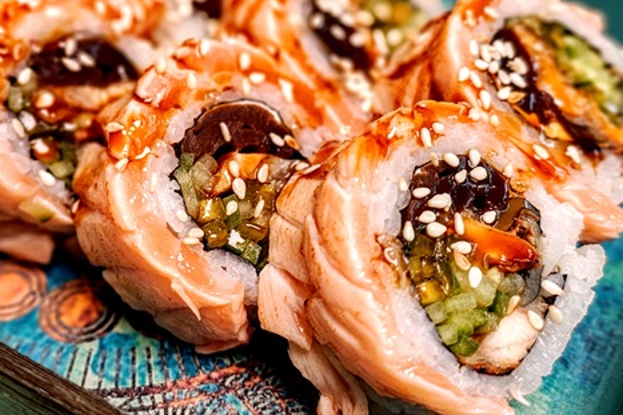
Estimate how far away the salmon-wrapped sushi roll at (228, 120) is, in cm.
17.6
